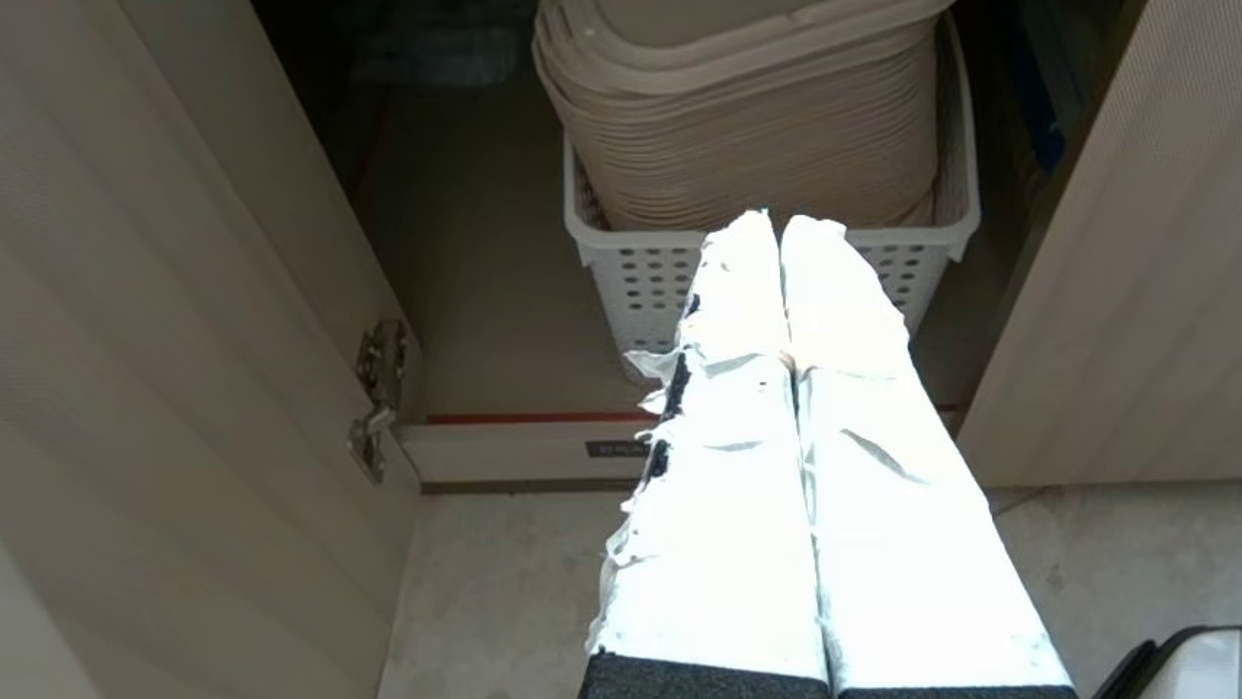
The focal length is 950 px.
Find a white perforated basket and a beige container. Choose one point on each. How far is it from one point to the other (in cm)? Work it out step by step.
White perforated basket: at (642, 262), depth ≈ 60.7 cm
Beige container: at (738, 10), depth ≈ 50.6 cm
Offset across the image ≈ 14.2 cm
Depth offset = 60.7 - 50.6 = 10.1 cm
Total distance = √(offset across the image² + depth offset²) = √(14.2² + 10.1²) = 17.4 cm
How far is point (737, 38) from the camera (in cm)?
50.0
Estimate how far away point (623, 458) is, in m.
0.71
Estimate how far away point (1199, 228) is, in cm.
47.0
